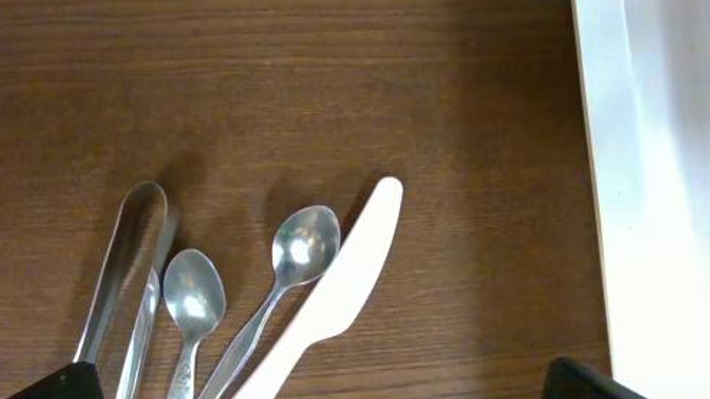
Let me know whether the surface at (653,165) is farther from the camera than 50 cm. True or false?

false

Let me know whether the surface at (620,203) is farther from the camera than 20 cm. True or false?

false

Let me know whether the surface at (257,161) is farther from the camera than 10 cm. True or false?

true

Let me know whether the surface at (238,372) is farther from the camera than 10 cm. True or false?

true

Let me know whether the surface at (181,65) is farther from the camera than 10 cm. True or false?

true

Let me know whether the surface at (431,214) is farther from the camera than 38 cm. True or false?

false

What distance is the surface at (134,345) from the camera at, in centimeters? A rough figure will do.

20 cm

Quick check: how far is the surface at (181,65) from the surface at (431,214), in centimeters? A rough figure will do.

14 cm

